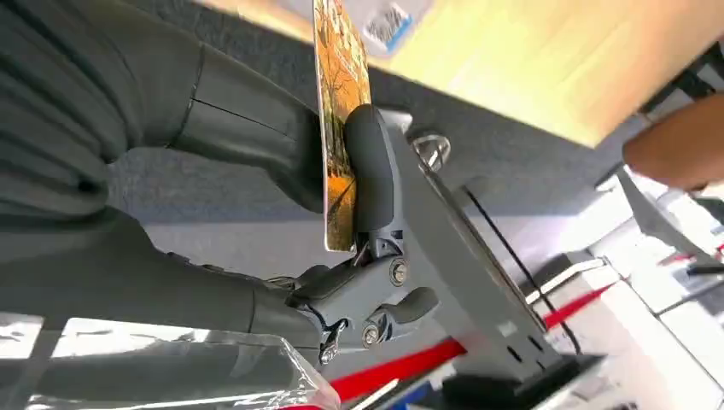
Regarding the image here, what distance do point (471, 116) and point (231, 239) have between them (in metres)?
1.191

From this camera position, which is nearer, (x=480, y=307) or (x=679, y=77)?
(x=679, y=77)

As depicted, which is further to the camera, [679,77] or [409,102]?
[409,102]

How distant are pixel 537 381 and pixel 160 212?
1.299 metres

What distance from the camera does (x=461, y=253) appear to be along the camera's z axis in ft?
3.632

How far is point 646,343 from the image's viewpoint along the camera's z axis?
4041mm

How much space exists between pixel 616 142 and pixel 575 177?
34.9 cm

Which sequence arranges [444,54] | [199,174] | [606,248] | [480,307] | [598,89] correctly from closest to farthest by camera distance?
[444,54], [598,89], [480,307], [199,174], [606,248]

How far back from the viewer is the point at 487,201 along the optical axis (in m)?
2.398

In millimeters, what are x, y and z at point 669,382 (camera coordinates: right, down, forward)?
(3173, 1810, 3785)

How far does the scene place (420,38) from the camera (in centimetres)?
26.7

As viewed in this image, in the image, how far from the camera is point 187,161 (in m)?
1.224

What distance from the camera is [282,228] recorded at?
171.4 centimetres

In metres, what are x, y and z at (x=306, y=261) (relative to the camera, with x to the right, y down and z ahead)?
(-0.309, 0.297, 2.019)

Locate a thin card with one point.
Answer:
[340,120]

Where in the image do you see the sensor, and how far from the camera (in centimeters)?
(384,19), 21.4 centimeters

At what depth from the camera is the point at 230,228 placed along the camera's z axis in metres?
1.566

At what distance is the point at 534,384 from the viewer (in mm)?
846

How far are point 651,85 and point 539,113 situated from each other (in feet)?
0.661
